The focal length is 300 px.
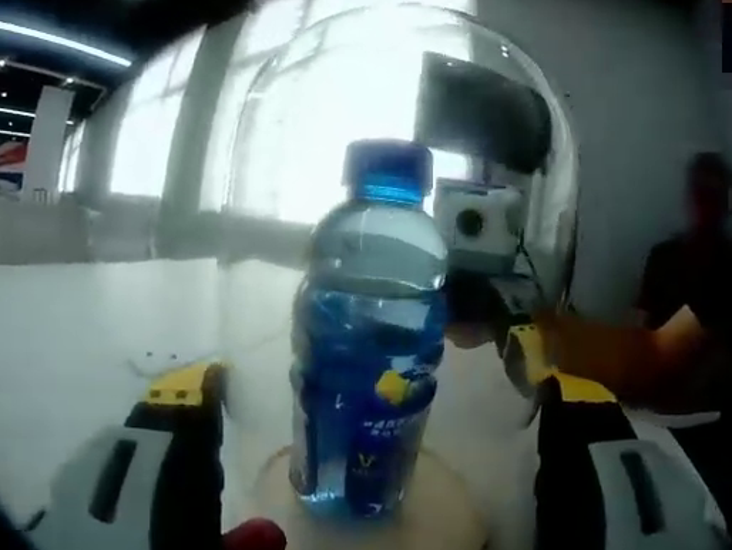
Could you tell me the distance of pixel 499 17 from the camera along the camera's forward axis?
997 mm

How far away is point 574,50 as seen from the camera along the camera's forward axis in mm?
849

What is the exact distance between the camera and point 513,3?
3.089ft

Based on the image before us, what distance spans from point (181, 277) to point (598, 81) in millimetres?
1769

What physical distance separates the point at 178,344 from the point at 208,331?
74mm

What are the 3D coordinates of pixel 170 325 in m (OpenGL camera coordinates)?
(-0.319, -0.089, -0.412)

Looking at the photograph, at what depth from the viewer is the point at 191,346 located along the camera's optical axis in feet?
1.203

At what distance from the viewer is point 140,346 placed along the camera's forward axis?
0.318 meters

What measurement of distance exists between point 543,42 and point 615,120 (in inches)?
20.48

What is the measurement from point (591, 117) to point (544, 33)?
20.20 inches

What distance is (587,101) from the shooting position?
0.875 meters

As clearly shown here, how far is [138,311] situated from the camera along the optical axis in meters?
0.429

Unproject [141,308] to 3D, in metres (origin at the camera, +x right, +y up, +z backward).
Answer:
(-0.415, -0.073, -0.442)

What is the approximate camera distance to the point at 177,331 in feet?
1.320

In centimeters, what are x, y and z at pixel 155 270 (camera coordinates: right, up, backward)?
(-62.0, -0.2, -73.3)

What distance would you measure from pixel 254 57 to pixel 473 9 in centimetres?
154.7

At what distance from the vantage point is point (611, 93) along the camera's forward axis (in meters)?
0.804

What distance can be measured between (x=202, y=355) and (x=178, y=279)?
1.474ft
